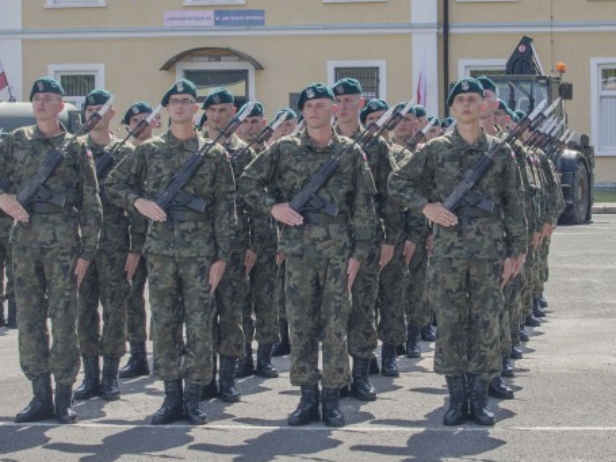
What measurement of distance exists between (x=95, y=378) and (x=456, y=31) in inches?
878

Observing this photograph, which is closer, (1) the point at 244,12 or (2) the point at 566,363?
(2) the point at 566,363

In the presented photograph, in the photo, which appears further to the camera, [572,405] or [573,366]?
[573,366]

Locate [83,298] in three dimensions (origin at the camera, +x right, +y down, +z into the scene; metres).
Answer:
(-1.59, 0.48, 10.28)

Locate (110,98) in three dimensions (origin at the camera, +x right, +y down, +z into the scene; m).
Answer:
(-1.58, -1.06, 11.55)

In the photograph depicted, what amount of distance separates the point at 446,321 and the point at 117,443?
6.96 feet

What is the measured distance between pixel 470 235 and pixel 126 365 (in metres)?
3.99

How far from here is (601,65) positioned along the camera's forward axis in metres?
31.3

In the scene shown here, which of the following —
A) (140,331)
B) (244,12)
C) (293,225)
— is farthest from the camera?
(244,12)

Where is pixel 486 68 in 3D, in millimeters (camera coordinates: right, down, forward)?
(3882, -3529, 31274)

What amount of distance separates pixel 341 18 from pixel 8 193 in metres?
22.6

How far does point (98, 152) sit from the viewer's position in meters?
11.4

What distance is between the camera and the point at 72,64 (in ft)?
104

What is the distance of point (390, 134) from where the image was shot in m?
12.3

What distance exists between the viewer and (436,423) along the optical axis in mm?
9001

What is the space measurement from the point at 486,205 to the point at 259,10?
2306cm

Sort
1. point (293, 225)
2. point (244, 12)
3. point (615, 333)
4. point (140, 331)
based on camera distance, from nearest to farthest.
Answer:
1. point (293, 225)
2. point (140, 331)
3. point (615, 333)
4. point (244, 12)

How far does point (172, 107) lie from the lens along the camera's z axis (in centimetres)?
913

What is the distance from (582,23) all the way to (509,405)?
75.3 feet

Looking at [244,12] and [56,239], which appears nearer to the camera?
[56,239]

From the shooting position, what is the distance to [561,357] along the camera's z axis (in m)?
11.7

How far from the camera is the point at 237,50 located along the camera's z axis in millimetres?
31179

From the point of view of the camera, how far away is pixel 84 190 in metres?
9.20
